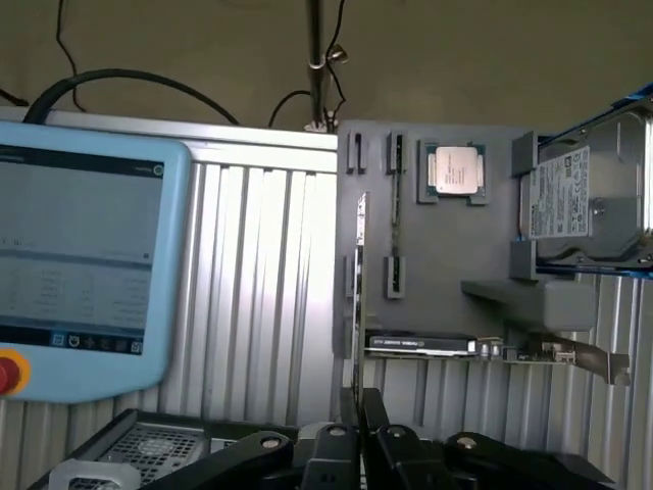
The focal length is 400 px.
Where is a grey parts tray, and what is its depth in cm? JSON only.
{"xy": [480, 256], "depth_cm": 36.8}
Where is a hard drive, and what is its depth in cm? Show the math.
Location: (582, 195)
Endpoints: (586, 121), (586, 271)
Apparent size = 271 - 121 = 150 px
Actual size ~ 10.5 cm
Depth = focal length * actual size / apparent size = 400 * 10.5 / 150 = 28.0 cm
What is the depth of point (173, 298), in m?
0.344
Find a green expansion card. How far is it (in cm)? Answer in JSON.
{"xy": [429, 346], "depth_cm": 29.1}
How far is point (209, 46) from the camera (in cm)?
123.3
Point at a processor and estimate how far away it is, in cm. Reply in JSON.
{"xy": [454, 168], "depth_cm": 35.5}
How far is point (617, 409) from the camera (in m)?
0.379
